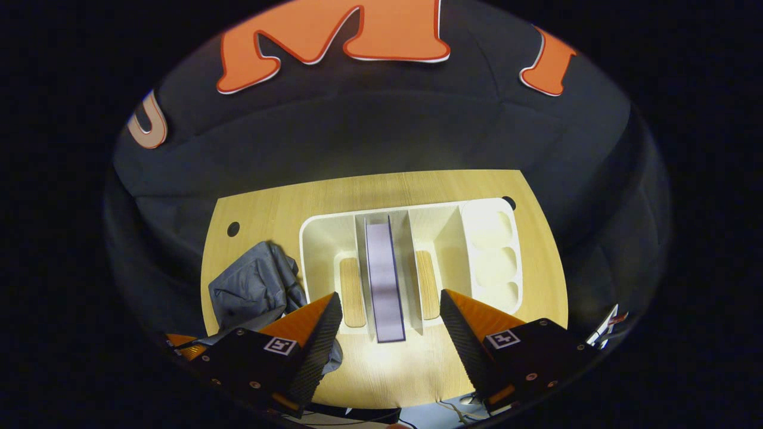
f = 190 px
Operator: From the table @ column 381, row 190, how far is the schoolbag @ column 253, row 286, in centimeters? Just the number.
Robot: 43.7
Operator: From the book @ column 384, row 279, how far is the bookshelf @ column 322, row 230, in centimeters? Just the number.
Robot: 16.7
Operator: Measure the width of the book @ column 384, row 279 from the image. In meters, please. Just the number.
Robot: 0.031
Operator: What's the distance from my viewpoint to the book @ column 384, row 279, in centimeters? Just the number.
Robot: 19.2
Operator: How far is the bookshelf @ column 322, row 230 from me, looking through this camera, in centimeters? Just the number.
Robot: 31.3
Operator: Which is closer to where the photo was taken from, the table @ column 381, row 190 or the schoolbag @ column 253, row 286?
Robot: schoolbag
